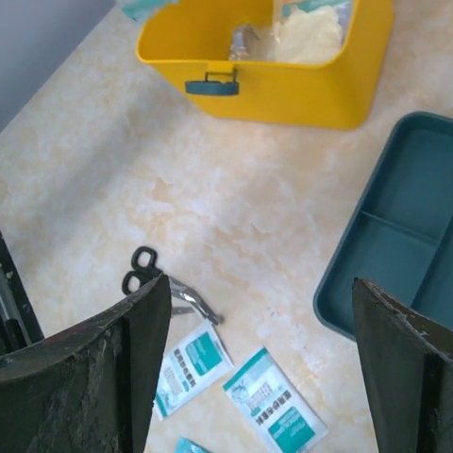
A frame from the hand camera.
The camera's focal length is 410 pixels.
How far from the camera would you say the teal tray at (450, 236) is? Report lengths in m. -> 0.365 meters
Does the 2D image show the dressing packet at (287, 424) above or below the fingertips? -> below
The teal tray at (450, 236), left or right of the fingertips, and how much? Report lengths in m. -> right 0.165 meters
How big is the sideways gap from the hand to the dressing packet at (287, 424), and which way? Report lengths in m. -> right 0.018 meters
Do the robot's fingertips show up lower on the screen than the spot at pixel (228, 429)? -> no
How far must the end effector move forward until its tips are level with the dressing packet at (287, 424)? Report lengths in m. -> 0.026 meters
